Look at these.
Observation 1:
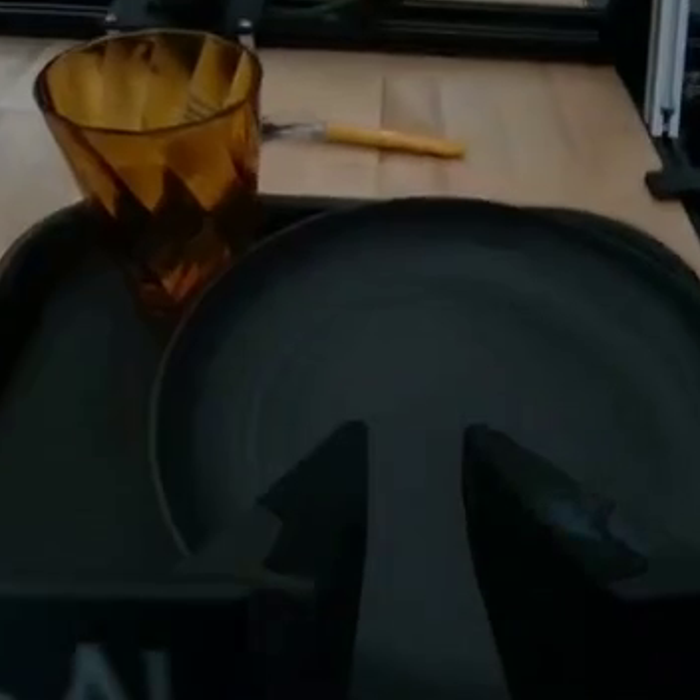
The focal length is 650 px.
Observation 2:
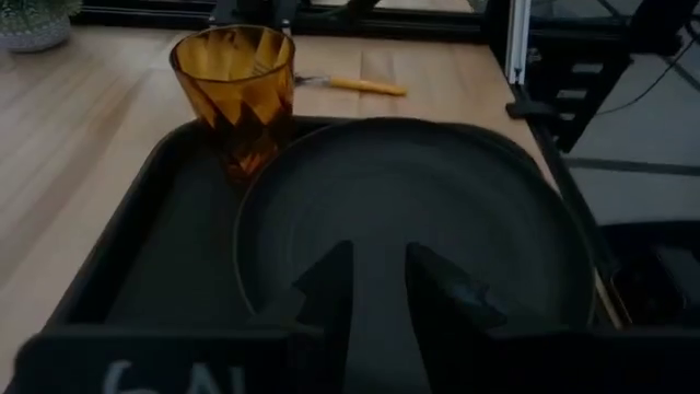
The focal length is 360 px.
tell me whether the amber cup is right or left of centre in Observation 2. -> left
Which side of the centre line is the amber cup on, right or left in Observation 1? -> left
